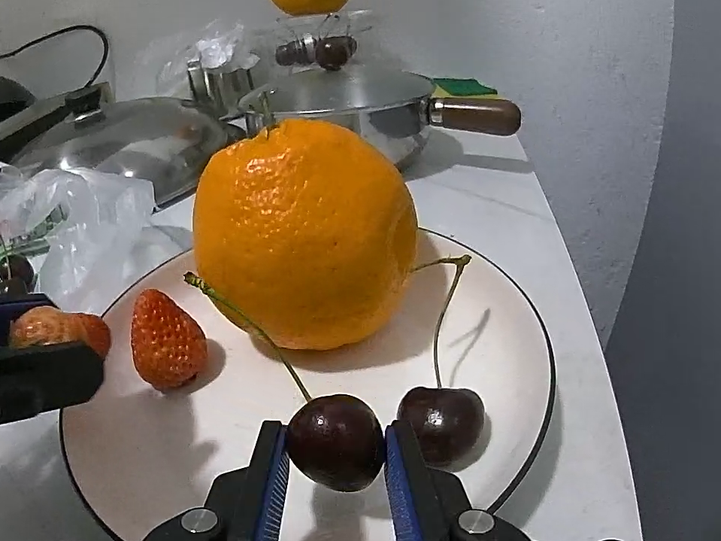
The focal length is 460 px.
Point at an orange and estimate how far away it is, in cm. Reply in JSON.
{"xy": [305, 218], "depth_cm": 15.0}
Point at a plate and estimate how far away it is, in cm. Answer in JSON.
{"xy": [146, 452], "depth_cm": 16.3}
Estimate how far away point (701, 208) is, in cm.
30.5
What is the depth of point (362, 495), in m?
0.145
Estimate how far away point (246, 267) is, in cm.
15.6
